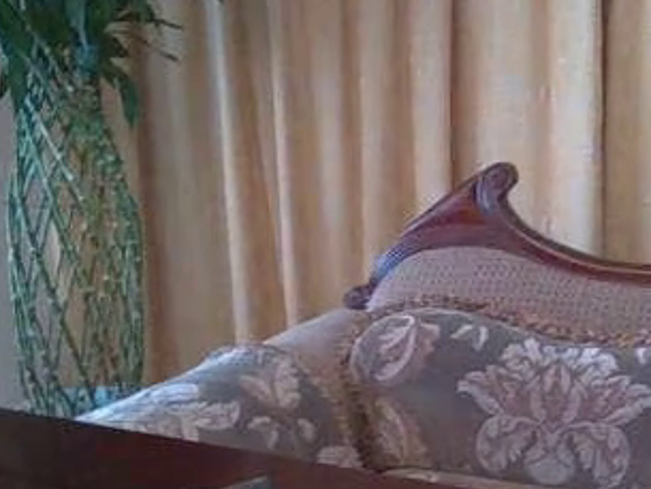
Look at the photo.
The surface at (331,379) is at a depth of 1.47 m.
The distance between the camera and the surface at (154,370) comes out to 2.78 m.
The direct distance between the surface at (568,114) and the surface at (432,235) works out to 0.59 m.
